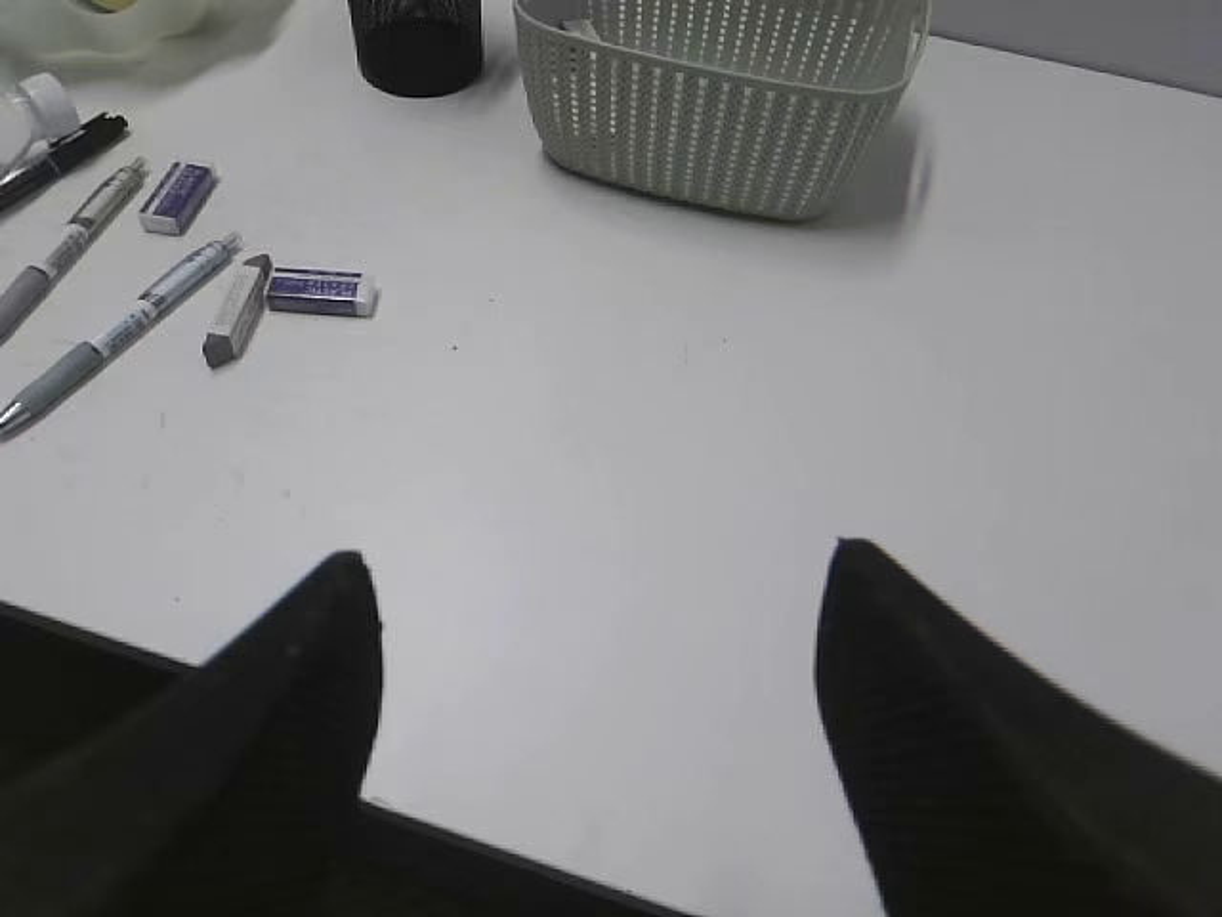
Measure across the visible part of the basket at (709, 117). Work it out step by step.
True size: about 19.0 cm
Edge pixels: (529, 111), (898, 111)
Size in the image = 898 - 529 = 369 px
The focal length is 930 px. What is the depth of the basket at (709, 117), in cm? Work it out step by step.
Distance = focal length * true size / size in the image = 930 * 19.0 / 369 = 47.9 cm
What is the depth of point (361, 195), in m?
0.508
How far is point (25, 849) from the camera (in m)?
0.061
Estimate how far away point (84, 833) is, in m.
0.063
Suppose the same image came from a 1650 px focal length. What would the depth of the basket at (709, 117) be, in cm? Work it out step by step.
Distance = focal length * true size / size in the image = 1650 * 19.0 / 369 = 85.0 cm
